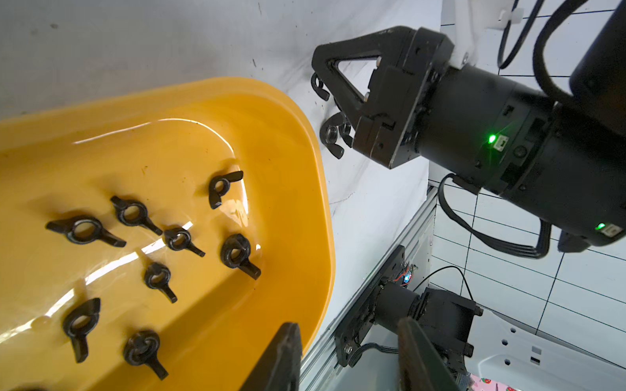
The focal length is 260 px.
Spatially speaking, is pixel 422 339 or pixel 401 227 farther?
pixel 401 227

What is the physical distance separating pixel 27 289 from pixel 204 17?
0.457 feet

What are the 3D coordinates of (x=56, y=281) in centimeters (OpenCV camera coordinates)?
(-10.6, 3.3, 12.4)

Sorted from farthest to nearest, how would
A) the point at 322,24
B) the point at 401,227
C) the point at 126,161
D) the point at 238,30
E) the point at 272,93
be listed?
the point at 401,227
the point at 322,24
the point at 238,30
the point at 126,161
the point at 272,93

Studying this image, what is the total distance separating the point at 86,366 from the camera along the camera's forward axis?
143 mm

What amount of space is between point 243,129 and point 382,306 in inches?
13.66

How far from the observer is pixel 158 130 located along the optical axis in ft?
0.452

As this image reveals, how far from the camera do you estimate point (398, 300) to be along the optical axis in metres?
0.394

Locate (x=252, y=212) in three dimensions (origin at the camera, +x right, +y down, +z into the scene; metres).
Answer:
(-0.041, 0.011, 0.190)

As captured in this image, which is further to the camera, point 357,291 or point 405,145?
point 357,291

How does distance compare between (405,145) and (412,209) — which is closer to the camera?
(405,145)

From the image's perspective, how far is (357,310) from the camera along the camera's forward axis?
0.384 meters

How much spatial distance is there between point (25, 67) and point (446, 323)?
0.415 metres

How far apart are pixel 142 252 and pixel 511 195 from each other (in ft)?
0.620

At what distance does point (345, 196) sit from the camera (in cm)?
30.3

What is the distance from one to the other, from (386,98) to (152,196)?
0.128 meters

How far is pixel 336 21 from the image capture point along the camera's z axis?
8.79 inches

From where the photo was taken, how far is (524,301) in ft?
1.989

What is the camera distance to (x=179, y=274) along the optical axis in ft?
0.539

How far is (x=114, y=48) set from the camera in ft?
0.402

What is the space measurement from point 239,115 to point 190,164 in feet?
0.125

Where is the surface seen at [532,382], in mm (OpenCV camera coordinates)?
(234, 187, 272)

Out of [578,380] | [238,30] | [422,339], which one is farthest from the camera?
[578,380]
